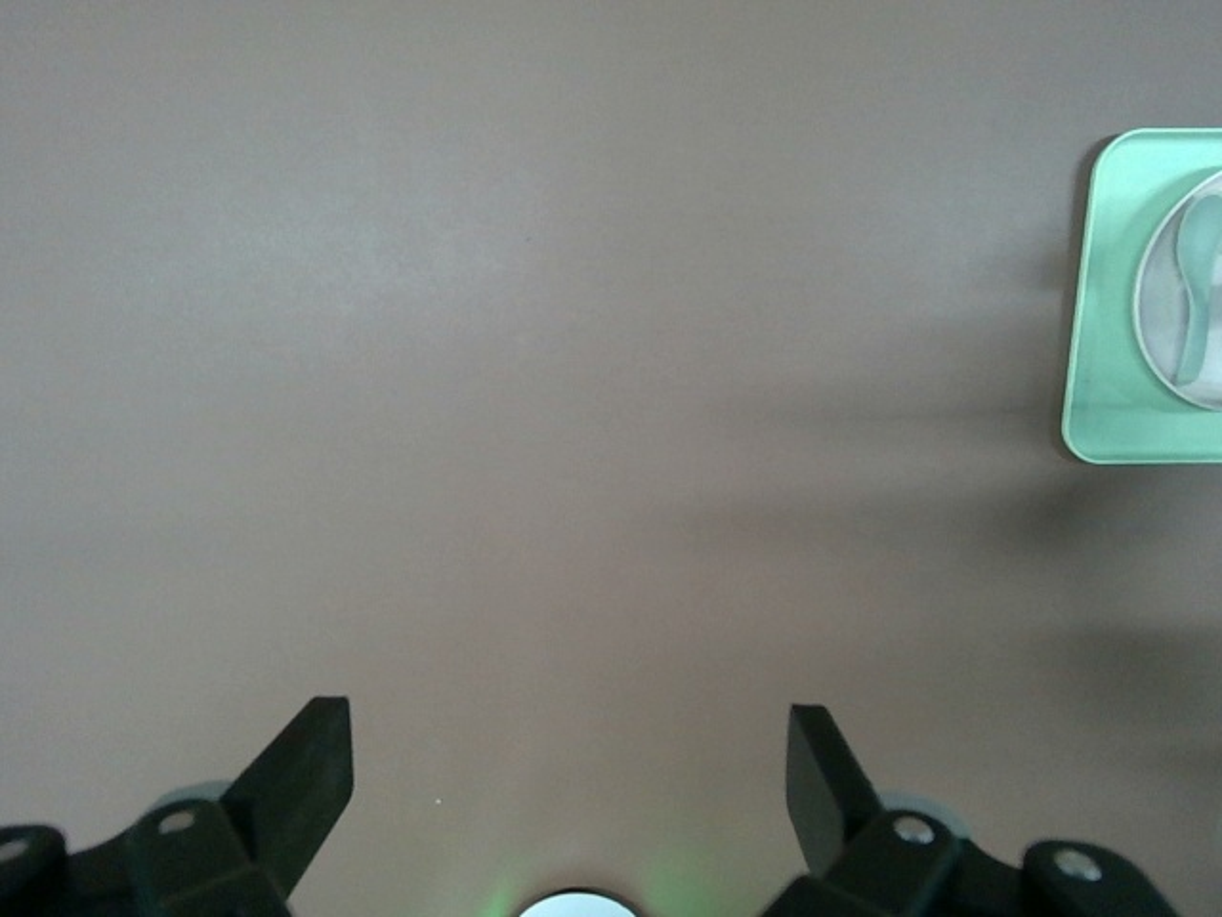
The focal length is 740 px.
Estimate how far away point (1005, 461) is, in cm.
63.2
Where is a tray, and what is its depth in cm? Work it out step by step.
Location: (1127, 415)
Endpoints: (1141, 130), (1141, 463)
Apparent size = 463 - 130 = 333 px
Real size: about 26.8 cm
Distance = focal length * real size / apparent size = 740 * 26.8 / 333 = 59.6 cm
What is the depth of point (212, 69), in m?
0.56
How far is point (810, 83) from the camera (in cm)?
57.3
